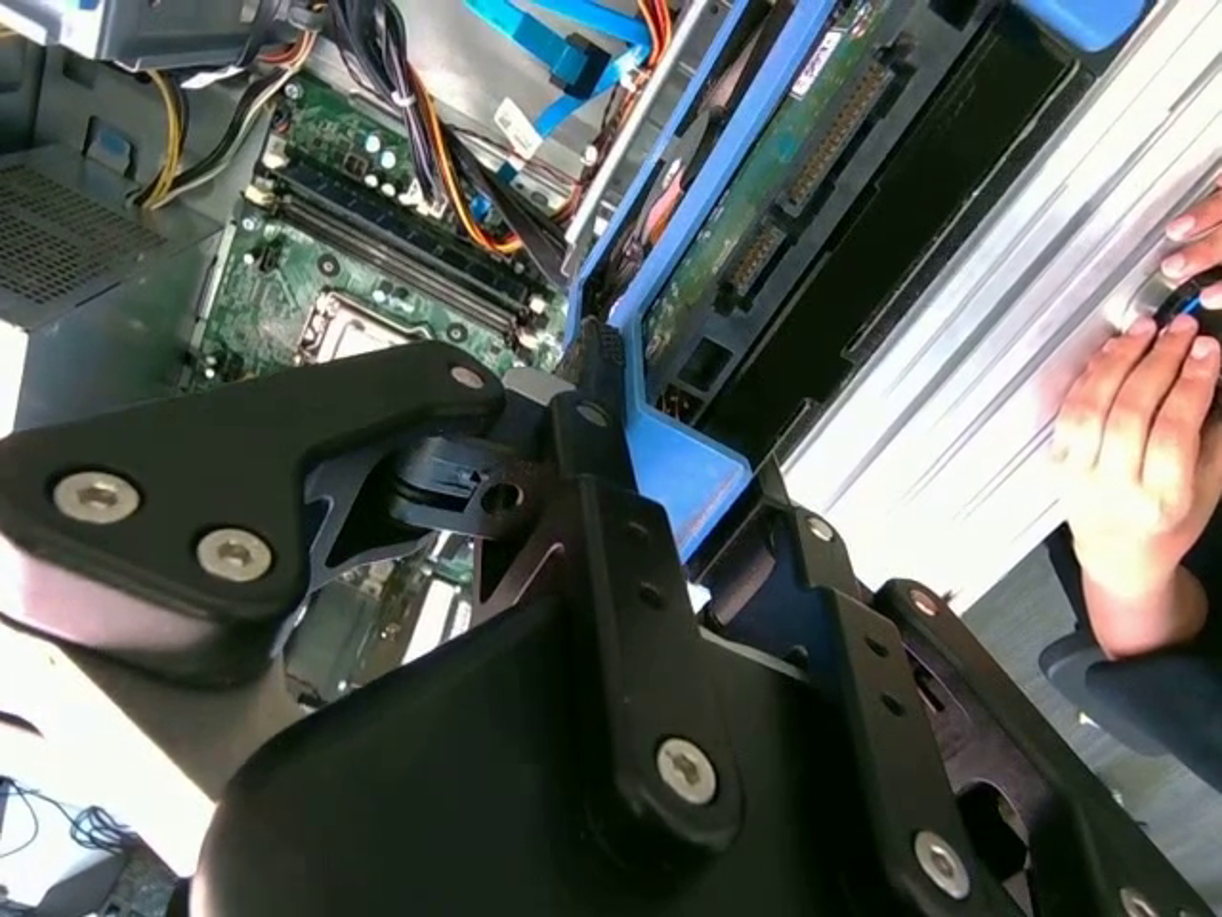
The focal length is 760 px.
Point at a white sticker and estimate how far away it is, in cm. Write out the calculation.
Pixel: (510, 119)
Opposite edges: (500, 107), (534, 151)
Size in the image = √((534 − 500)² + (151 − 107)²) = 56 px
Actual size ≈ 2.4 cm
Depth = focal length × actual size ÷ size in the image = 760 × 2.4 ÷ 56 = 32.6 cm
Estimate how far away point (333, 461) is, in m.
0.085
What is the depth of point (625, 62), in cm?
29.7
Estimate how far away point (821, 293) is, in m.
0.128
